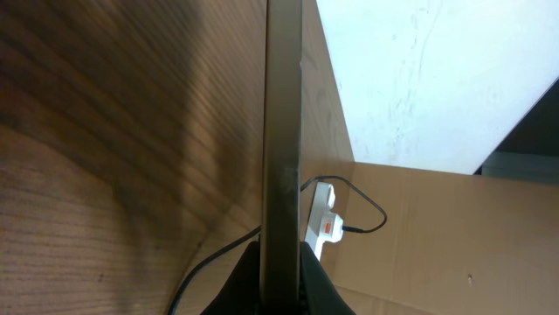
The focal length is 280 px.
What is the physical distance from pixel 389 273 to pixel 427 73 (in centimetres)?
61.8

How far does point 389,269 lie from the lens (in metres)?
0.86

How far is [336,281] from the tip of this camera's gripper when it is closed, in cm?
90.1

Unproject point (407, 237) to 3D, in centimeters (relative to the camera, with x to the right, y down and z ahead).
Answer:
(38.5, 24.4, 86.6)

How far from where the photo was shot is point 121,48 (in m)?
0.14

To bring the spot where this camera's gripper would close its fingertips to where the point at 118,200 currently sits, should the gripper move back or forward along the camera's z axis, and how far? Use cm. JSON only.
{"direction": "forward", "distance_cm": 5.9}

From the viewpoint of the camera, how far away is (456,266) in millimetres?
792

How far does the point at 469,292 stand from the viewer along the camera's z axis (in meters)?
0.76

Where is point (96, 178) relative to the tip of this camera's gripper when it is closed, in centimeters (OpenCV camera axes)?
(-9.2, -2.3, 4.6)

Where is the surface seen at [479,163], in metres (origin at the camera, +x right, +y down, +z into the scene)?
(0.543, 0.014, 0.774)

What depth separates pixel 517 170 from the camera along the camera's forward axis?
0.81 m

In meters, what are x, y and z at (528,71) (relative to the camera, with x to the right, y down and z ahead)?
(0.386, -0.135, 0.438)

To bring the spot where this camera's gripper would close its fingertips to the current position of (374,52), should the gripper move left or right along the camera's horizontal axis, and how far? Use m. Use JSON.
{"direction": "right", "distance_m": 0.158}

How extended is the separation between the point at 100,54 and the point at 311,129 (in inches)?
14.33

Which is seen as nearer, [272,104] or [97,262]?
[272,104]

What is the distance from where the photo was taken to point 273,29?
6.9 centimetres

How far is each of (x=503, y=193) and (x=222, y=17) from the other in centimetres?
92.2

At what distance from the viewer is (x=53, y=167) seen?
12.3 cm

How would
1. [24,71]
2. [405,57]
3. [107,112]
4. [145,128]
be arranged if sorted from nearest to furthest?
[24,71] < [107,112] < [145,128] < [405,57]

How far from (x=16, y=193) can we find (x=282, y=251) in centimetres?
11.6

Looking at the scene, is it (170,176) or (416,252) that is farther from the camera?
(416,252)

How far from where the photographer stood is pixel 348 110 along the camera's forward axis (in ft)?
2.24

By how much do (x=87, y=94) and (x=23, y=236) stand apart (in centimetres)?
6.6

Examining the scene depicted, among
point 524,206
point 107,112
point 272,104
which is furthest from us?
point 524,206

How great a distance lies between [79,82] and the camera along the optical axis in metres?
0.13

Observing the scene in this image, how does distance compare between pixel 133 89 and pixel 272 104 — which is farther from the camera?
pixel 133 89
